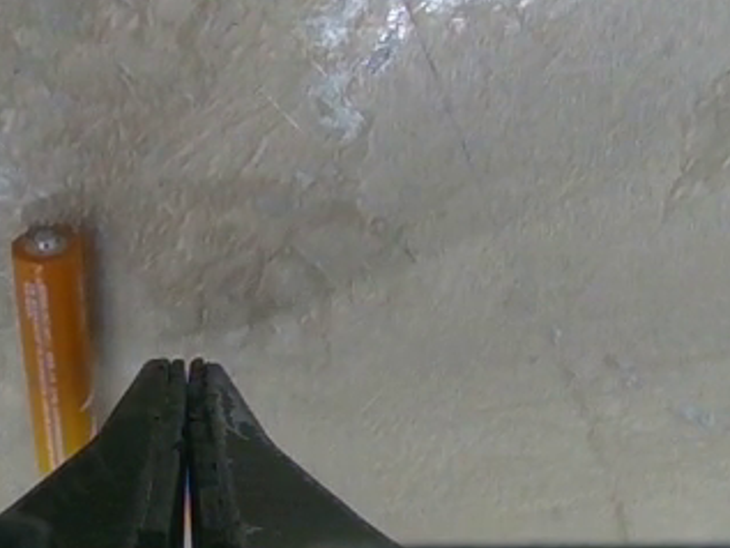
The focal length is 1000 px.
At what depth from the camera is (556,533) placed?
20.0cm

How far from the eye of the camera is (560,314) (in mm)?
171

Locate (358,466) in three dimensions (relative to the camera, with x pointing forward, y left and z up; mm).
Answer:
(181, 2, -34)

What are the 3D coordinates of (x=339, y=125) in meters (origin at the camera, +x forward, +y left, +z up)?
(0.144, 0.004, 0.021)

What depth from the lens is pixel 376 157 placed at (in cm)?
14.8

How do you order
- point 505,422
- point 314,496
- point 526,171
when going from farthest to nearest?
point 505,422 → point 526,171 → point 314,496

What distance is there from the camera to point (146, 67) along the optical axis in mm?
133

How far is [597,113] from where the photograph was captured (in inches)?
5.95

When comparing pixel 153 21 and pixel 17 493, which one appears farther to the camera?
pixel 17 493

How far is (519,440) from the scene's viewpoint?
0.18 meters

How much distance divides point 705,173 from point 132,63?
0.09 metres

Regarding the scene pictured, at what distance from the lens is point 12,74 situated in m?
0.13

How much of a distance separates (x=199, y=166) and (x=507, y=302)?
0.06 metres

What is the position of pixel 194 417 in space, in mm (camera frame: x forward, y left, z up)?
(116, 20, -17)

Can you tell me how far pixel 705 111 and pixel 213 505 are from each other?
0.10 meters

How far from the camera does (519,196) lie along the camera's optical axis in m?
0.16

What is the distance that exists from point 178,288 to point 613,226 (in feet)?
0.22

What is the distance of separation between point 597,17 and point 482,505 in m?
0.09

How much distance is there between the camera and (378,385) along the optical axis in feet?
0.56

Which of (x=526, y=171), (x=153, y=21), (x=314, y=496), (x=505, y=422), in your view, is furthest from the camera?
(x=505, y=422)

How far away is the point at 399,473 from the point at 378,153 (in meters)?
0.06

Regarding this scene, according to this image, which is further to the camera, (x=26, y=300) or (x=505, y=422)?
(x=505, y=422)

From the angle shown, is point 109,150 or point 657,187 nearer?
point 109,150
